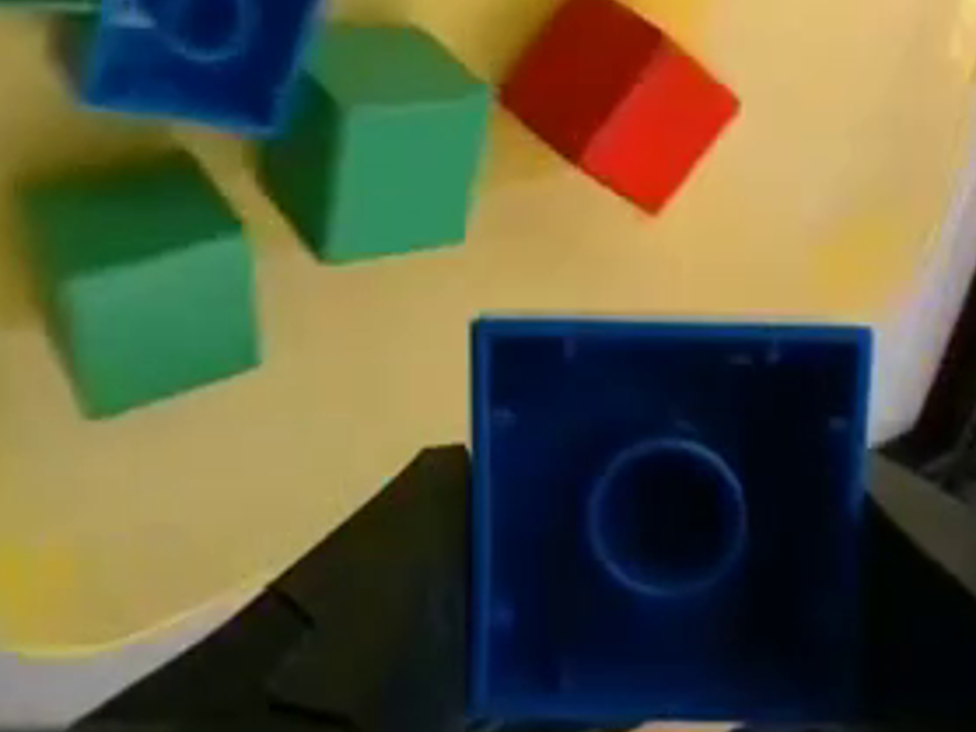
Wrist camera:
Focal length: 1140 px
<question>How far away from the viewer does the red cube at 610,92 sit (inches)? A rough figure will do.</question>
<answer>8 inches.</answer>
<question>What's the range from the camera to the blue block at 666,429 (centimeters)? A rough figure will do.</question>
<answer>9 centimeters.</answer>
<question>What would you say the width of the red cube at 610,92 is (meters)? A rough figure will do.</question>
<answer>0.04 meters.</answer>
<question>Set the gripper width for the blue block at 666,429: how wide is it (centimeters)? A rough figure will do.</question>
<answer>3 centimeters.</answer>
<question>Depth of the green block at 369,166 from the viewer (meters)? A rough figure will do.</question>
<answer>0.19 meters.</answer>
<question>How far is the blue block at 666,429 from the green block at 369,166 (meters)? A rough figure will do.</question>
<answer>0.11 meters.</answer>
